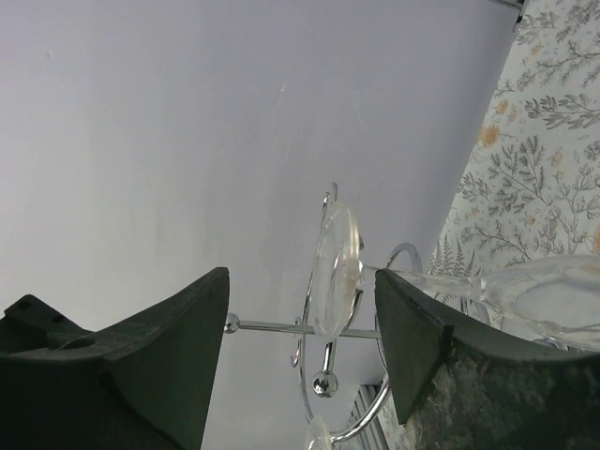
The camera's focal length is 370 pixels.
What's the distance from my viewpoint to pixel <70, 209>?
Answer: About 55.7 centimetres.
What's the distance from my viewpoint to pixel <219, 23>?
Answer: About 48.5 centimetres.
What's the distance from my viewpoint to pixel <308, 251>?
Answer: About 62.8 centimetres.
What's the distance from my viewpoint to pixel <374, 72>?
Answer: About 52.9 centimetres.
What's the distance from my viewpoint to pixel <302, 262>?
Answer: About 63.4 centimetres.
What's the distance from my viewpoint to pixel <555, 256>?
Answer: About 35.6 centimetres.
